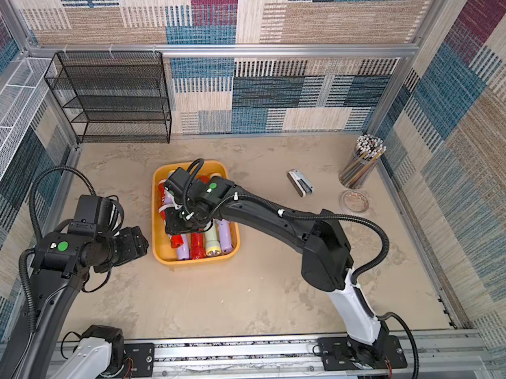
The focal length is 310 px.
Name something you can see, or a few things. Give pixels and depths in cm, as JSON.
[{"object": "black mesh shelf rack", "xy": [109, 97], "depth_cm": 111.3}, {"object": "clear cup of pencils", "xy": [369, 148], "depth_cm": 92.8}]
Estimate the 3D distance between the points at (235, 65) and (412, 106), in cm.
59.1
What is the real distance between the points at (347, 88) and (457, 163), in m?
0.426
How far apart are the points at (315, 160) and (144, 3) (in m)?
0.783
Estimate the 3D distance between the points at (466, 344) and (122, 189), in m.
1.072
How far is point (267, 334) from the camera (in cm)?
79.1
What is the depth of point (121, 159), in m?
1.167
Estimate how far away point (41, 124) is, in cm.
104.6
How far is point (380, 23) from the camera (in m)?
0.921
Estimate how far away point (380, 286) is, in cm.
85.7
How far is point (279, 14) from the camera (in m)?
0.892
